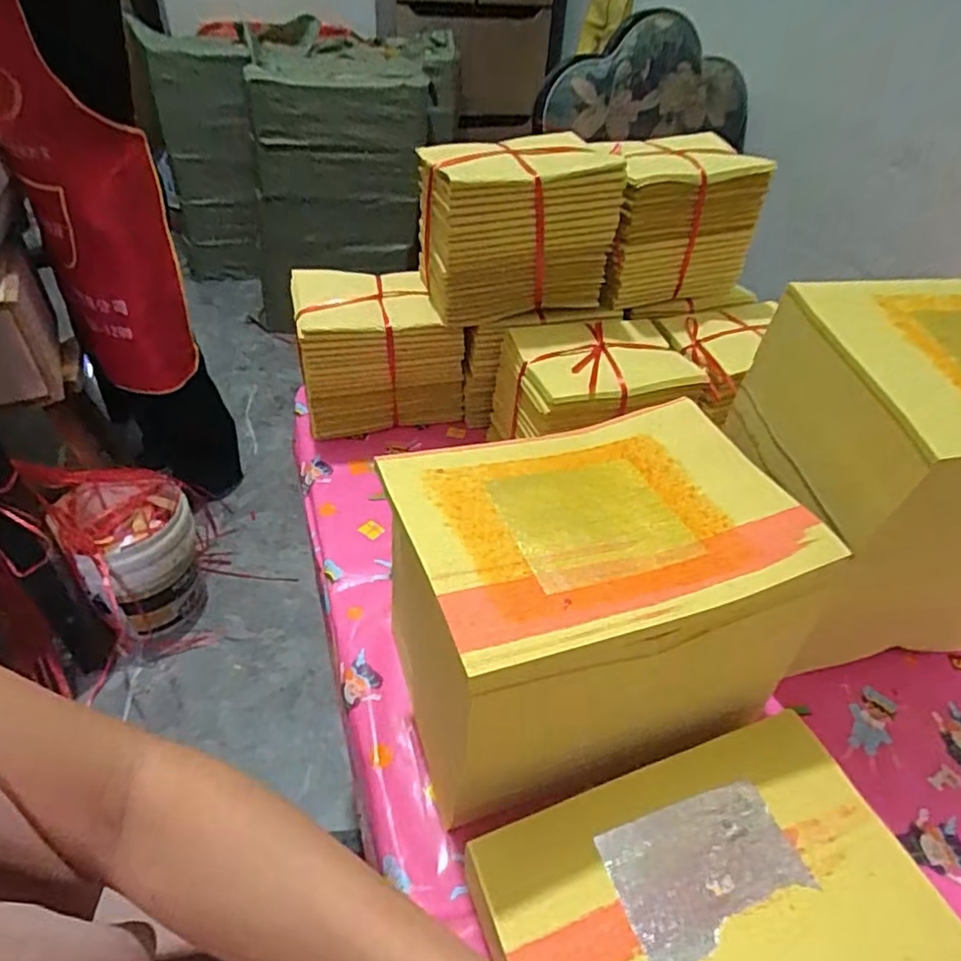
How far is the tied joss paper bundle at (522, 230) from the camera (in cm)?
61.9
